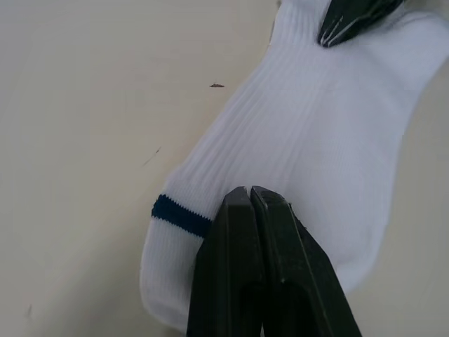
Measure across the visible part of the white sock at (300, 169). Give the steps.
Real size ≈ 7.9 cm
Edge pixels: (204, 135), (390, 202)
Apparent size = sqrt((390 - 204)^2 + (202 - 135)^2) = 198 px
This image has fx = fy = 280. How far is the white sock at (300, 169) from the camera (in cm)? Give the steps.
Distance from the camera = focal length * real size / apparent size = 280 * 7.9 / 198 = 11.2 cm
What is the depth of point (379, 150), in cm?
11.8
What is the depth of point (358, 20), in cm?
13.2
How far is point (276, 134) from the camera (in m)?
0.111
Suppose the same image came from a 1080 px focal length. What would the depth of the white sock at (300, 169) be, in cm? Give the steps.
Distance from the camera = focal length * real size / apparent size = 1080 * 7.9 / 198 = 43.1 cm
